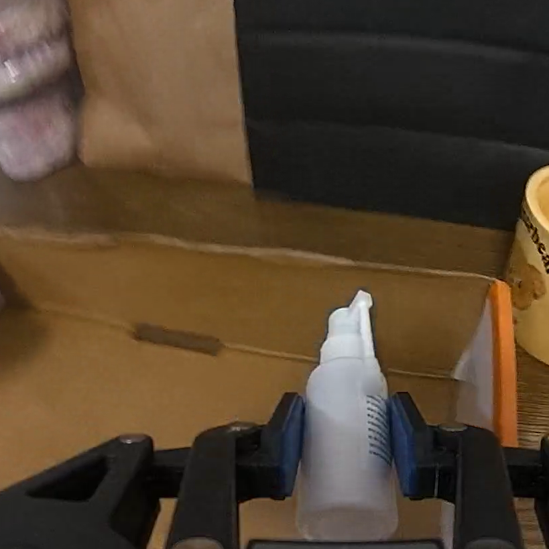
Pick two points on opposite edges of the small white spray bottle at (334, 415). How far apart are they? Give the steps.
True size ~ 2.2 cm
Endpoints: (305, 415), (388, 415)
Apparent size = 388 - 305 = 83 px
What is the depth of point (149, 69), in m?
0.363
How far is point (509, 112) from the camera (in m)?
0.284
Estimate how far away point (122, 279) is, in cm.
24.7
